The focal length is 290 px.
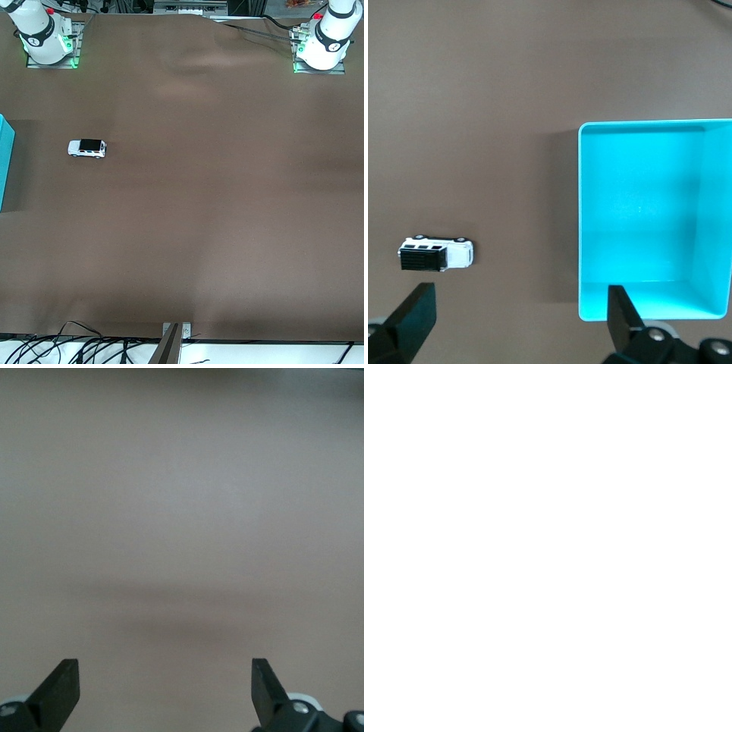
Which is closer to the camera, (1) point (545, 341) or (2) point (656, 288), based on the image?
(2) point (656, 288)

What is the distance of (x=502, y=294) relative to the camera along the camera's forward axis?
0.580 meters

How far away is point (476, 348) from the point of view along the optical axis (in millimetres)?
606

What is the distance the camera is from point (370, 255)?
1.845 feet

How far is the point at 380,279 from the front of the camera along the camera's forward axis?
573mm

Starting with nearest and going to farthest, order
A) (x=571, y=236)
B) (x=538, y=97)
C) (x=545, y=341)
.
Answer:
(x=538, y=97) < (x=571, y=236) < (x=545, y=341)

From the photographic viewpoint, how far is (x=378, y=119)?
0.508m

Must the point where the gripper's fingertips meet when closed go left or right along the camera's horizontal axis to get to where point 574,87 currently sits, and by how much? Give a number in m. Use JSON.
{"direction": "right", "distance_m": 0.055}

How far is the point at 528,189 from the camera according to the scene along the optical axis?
535mm

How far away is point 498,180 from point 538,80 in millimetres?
188

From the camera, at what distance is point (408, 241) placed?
0.536 meters

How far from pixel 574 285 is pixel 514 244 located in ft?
0.472

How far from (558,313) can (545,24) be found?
535 mm

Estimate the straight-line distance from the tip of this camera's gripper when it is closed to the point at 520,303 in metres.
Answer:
0.461

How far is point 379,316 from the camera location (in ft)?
1.937

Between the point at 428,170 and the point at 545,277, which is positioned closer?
the point at 428,170

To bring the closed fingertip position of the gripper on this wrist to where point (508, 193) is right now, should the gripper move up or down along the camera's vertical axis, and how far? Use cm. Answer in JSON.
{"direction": "up", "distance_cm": 3.9}

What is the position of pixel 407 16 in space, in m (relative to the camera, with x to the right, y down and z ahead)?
(-0.234, -0.273, 0.475)

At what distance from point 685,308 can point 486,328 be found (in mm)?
384

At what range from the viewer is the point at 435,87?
498 millimetres

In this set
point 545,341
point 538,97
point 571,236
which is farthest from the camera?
point 545,341

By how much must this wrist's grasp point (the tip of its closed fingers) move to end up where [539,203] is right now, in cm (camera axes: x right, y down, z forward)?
(-0.5, -2.2, 37.8)

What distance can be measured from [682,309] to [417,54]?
0.624m

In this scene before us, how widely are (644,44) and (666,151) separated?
184mm

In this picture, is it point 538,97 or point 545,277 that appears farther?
point 545,277

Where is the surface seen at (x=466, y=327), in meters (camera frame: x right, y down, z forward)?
(-0.173, 0.301, 0.596)

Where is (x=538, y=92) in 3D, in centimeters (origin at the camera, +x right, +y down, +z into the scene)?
(-1.9, -15.3, 50.0)
